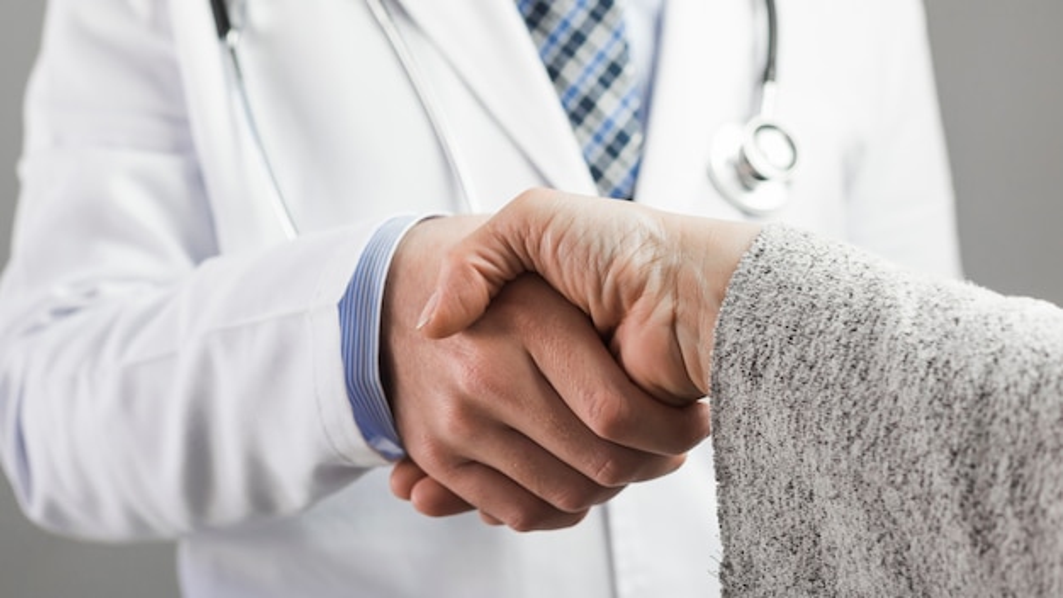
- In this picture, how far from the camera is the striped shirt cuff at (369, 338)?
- 27.3 inches.
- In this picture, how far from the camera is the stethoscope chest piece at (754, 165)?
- 32.2 inches.
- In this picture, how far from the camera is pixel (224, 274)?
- 29.6 inches.
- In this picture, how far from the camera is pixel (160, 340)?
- 30.2 inches.
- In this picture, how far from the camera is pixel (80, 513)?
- 32.1 inches.
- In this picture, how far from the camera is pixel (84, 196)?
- 31.6 inches.
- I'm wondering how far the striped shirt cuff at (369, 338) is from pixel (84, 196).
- 7.4 inches.
